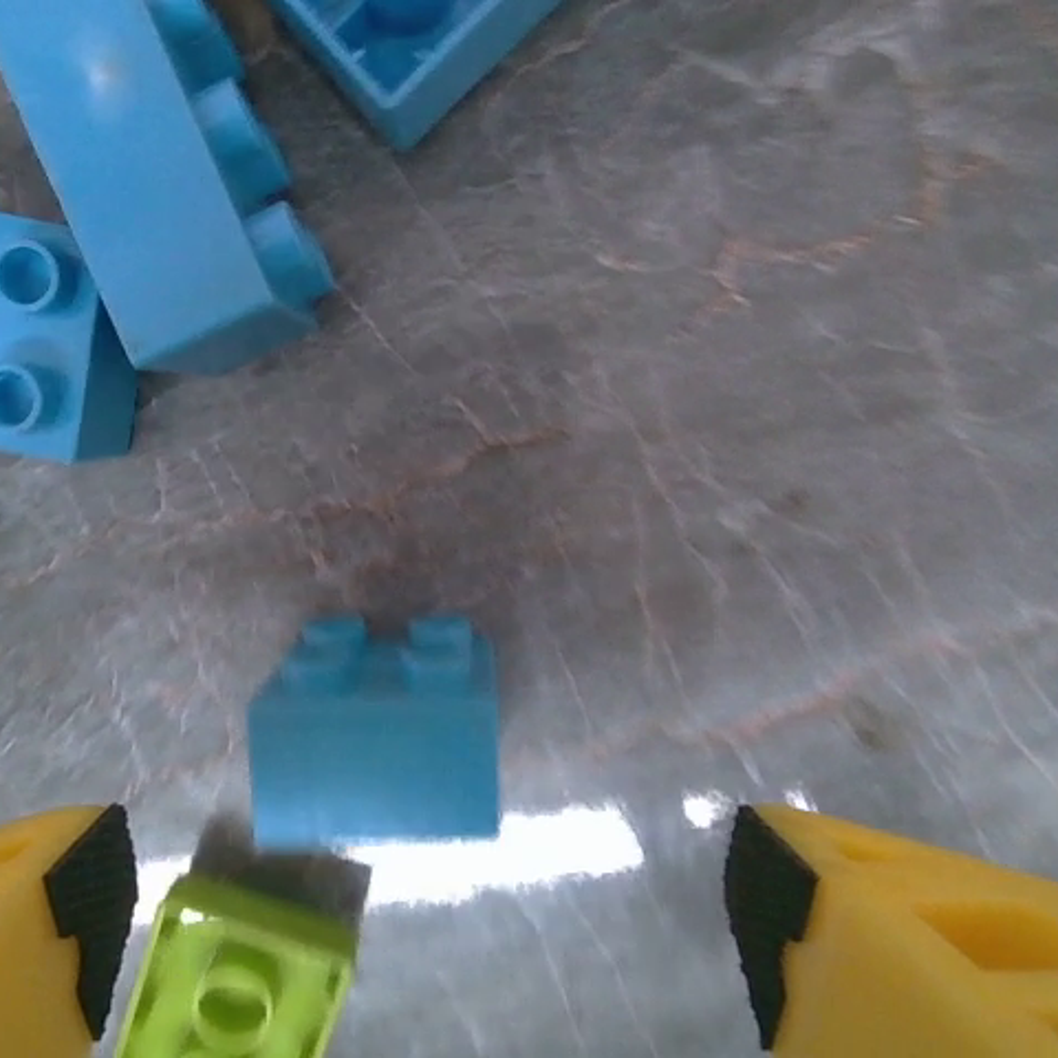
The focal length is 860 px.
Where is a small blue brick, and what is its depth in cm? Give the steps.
Position in the image: (378, 735)
Endpoints: (247, 736), (498, 724)
Apparent size = √((498 − 247)² + (736 − 724)²) = 251 px
Physical size ≈ 3.2 cm
Depth = focal length × physical size ÷ apparent size = 860 × 3.2 ÷ 251 = 11.0 cm
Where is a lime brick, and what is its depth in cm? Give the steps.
Position in the image: (241, 981)
Endpoints: (144, 960), (336, 1017)
Apparent size = √((336 − 144)² + (1017 − 960)²) = 200 px
Physical size ≈ 3.2 cm
Depth = focal length × physical size ÷ apparent size = 860 × 3.2 ÷ 200 = 13.8 cm
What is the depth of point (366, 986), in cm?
14.7
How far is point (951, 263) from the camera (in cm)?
12.7
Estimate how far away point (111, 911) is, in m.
0.088
